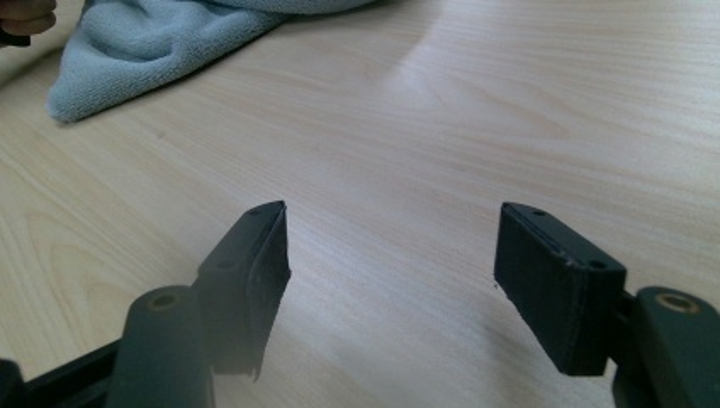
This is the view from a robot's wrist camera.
<question>Which is closer to the camera if you compare the point at (148, 364) and the point at (702, 33)?
A. the point at (148, 364)
B. the point at (702, 33)</question>
<answer>A</answer>
<question>Let me know the depth of the point at (583, 196).
A. 0.138 m
B. 0.095 m
C. 0.065 m
D. 0.045 m</question>
<answer>A</answer>
<question>distance from camera to the point at (367, 339)?
A. 0.072 m
B. 0.124 m</question>
<answer>B</answer>
<question>Along the viewing direction, how far away is the point at (564, 97)?
A. 0.085 m
B. 0.351 m
C. 0.173 m</question>
<answer>C</answer>
<question>Camera distance of the point at (506, 158)?
A. 0.039 m
B. 0.078 m
C. 0.019 m
D. 0.158 m</question>
<answer>D</answer>
<question>Is the point at (444, 277) at less than 0.08 m from the camera?
A. Yes
B. No</question>
<answer>B</answer>
